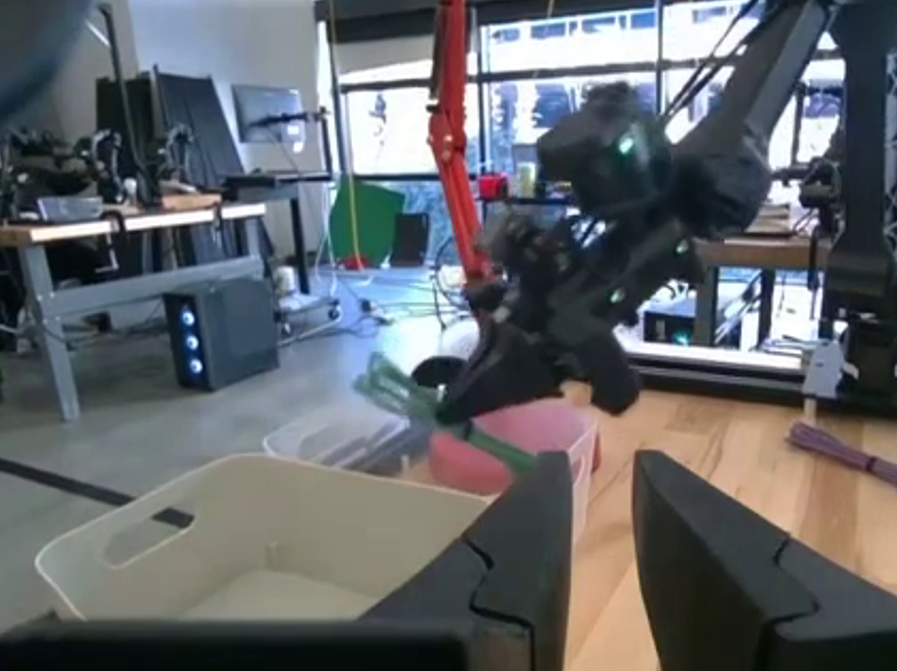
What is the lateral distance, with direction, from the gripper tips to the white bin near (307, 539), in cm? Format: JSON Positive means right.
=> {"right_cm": -15.5}
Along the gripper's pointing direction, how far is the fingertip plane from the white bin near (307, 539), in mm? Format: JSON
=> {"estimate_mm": 265}
